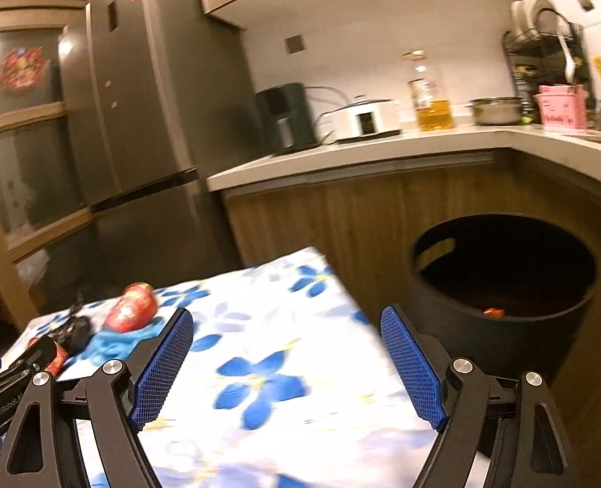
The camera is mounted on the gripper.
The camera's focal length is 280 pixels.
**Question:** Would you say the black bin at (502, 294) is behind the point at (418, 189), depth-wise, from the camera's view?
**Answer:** No

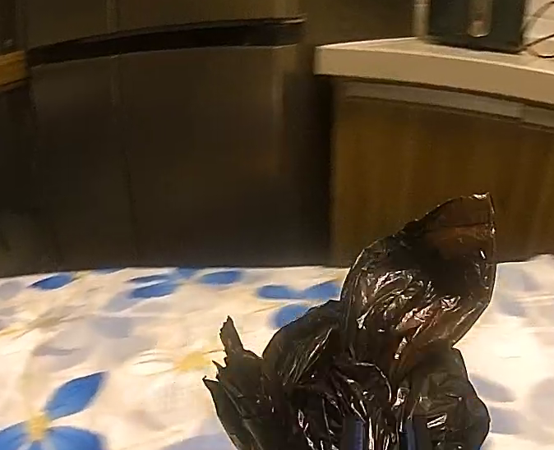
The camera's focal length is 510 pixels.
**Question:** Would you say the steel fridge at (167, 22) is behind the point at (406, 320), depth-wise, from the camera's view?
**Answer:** Yes

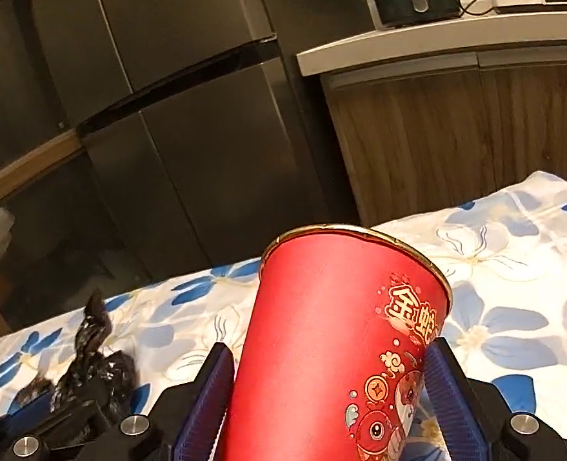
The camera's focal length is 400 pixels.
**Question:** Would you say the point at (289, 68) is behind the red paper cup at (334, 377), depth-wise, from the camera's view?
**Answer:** Yes

